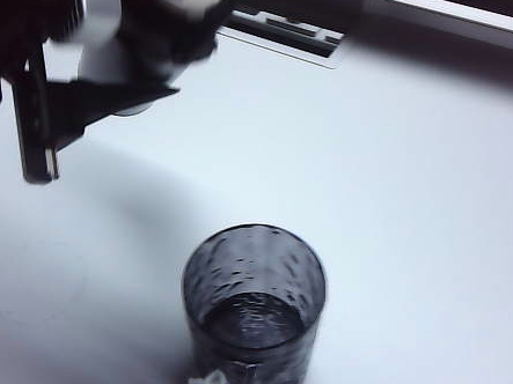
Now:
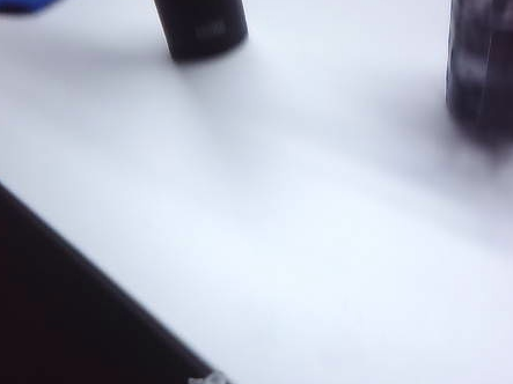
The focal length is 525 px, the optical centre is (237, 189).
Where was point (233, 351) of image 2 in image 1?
out of view
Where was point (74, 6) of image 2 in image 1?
out of view
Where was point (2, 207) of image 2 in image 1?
out of view
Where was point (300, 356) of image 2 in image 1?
out of view
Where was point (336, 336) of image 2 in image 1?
out of view
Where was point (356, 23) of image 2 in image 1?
[134, 239]
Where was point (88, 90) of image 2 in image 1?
out of view
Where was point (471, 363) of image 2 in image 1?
out of view
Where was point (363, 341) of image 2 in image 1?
out of view
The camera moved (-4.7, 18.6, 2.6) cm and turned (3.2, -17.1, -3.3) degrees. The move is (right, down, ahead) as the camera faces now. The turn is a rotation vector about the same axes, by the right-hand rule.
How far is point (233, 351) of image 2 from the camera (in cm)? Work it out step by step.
Match in image 1: out of view, so can't triangulate
Depth by eye ≈ 21.7 cm
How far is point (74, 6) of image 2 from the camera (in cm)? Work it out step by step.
Match in image 1: out of view, so can't triangulate
Depth by eye ≈ 52.2 cm
